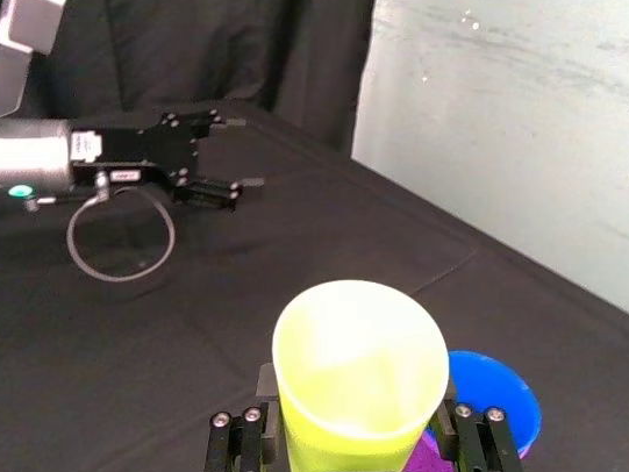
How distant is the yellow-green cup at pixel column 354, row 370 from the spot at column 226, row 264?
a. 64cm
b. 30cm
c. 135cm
b. 30cm
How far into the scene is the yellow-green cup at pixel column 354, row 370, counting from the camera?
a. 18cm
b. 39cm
a. 18cm
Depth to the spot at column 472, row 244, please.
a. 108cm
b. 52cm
b. 52cm
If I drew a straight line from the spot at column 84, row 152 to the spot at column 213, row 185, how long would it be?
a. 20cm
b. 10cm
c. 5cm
b. 10cm
